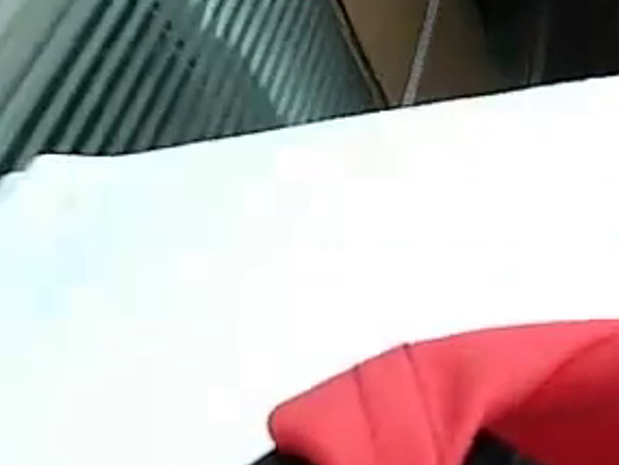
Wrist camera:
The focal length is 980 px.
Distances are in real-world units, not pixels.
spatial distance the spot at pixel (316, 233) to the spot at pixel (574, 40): 149.6 centimeters
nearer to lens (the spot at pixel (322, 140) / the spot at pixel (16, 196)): the spot at pixel (322, 140)
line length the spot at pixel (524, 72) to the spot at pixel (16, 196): 137.5 centimeters
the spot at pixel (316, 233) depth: 54.3 centimeters
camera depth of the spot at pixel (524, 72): 188.9 centimeters
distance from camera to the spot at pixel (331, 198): 55.8 centimeters
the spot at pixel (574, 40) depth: 189.6 centimeters
